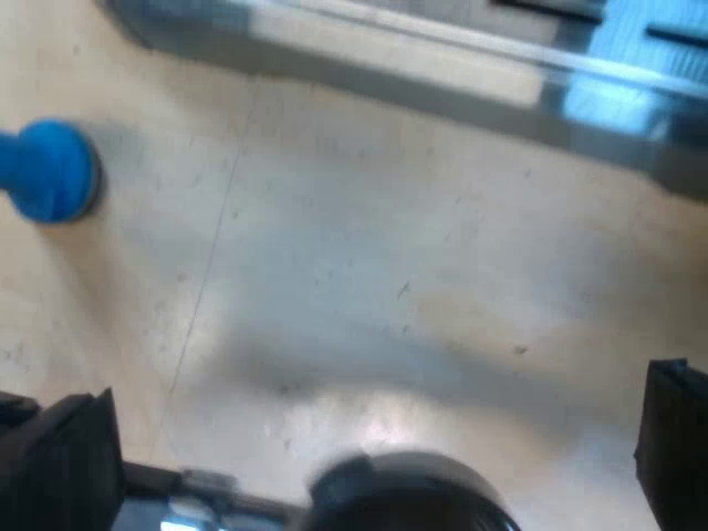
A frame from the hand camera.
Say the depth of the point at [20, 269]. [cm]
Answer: Its depth is about 34.7cm.
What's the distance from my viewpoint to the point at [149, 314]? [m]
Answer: Roughly 0.322m from the viewpoint.
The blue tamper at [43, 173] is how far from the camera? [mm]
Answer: The blue tamper at [43, 173] sits about 312mm away.
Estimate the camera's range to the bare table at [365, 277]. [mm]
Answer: That's 287mm.
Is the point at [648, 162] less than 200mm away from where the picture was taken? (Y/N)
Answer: N
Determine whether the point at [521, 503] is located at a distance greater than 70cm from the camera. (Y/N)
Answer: N
